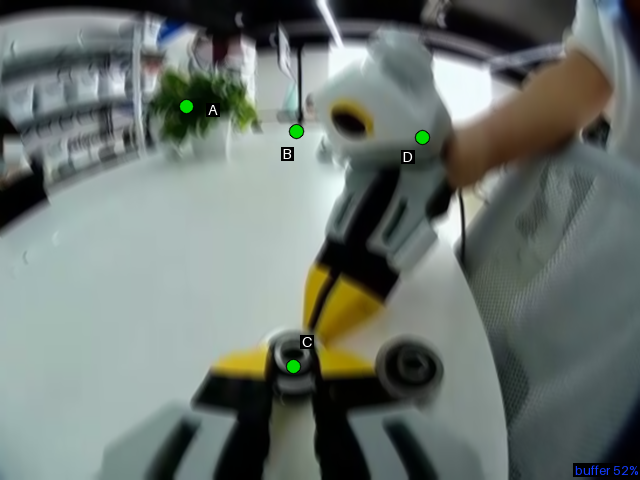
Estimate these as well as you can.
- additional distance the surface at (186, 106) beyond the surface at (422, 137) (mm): 460
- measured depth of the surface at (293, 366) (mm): 115
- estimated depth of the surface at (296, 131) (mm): 1368
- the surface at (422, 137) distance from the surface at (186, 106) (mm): 728
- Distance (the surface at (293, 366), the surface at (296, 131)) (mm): 1444
